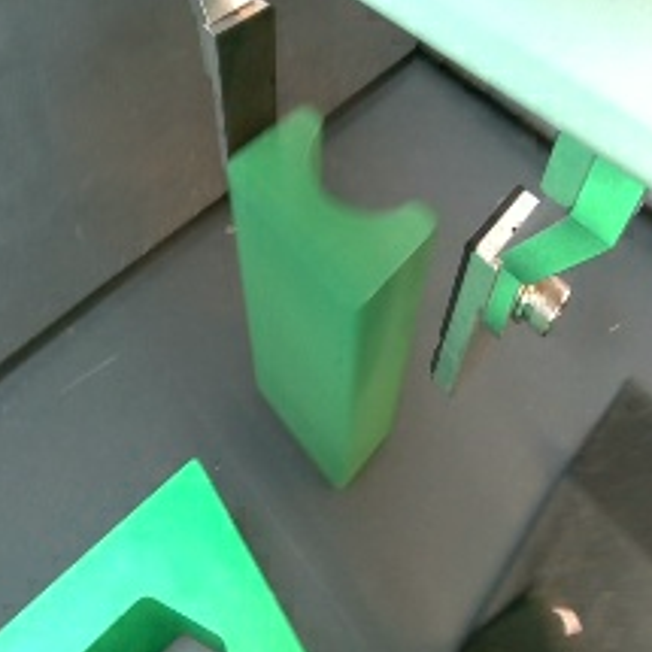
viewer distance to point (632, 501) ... 19.3 cm
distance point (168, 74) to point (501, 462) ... 22.5 cm
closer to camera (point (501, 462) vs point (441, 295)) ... point (501, 462)
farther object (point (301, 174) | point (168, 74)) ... point (168, 74)
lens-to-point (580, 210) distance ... 9.7 cm
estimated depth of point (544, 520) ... 19.7 cm
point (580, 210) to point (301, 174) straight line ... 8.0 cm
